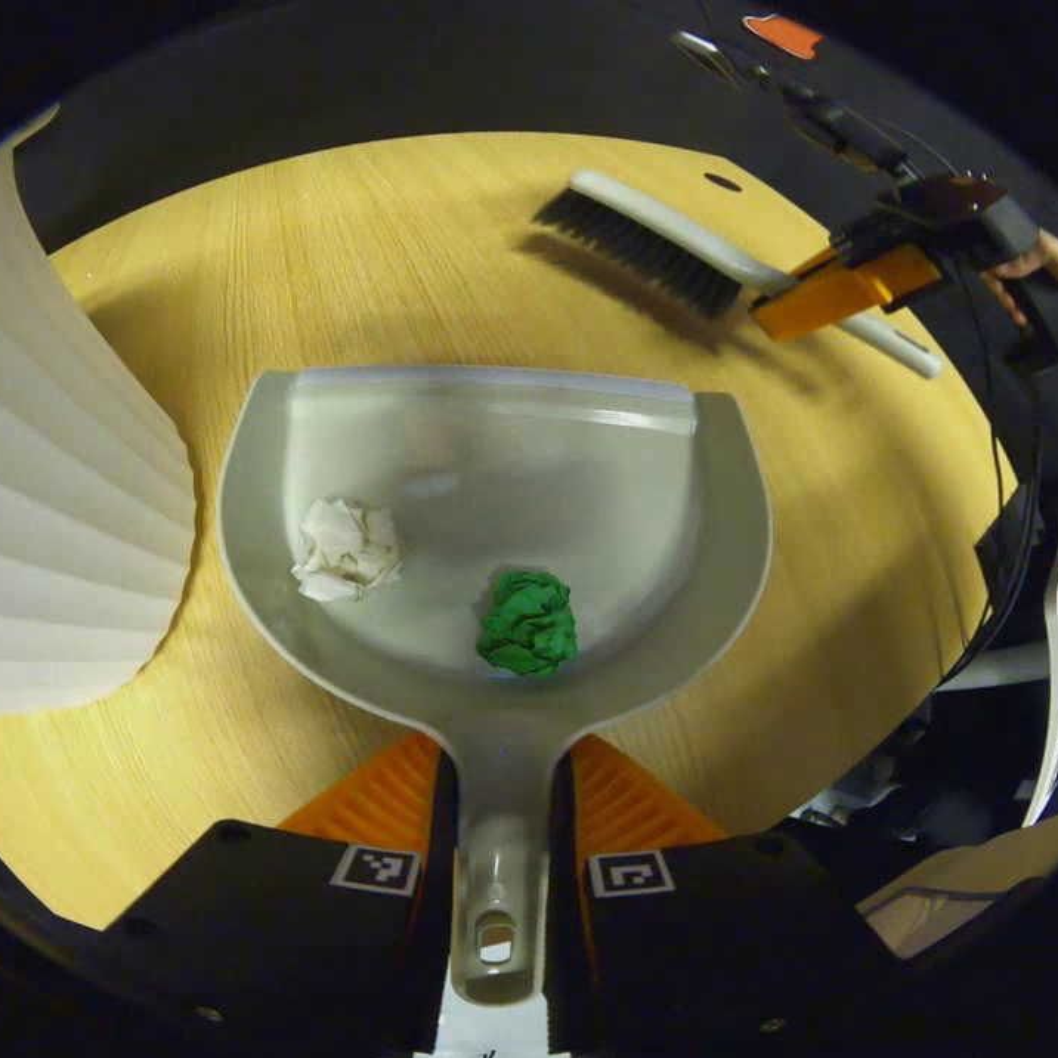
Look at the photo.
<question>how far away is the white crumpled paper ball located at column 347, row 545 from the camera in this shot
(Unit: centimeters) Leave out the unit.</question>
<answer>15.3</answer>
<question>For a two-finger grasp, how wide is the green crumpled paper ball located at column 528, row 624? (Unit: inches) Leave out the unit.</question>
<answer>1.2</answer>
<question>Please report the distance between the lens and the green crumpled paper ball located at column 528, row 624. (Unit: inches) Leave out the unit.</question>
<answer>5.9</answer>
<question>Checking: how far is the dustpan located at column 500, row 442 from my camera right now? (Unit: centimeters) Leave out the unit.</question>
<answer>16.8</answer>
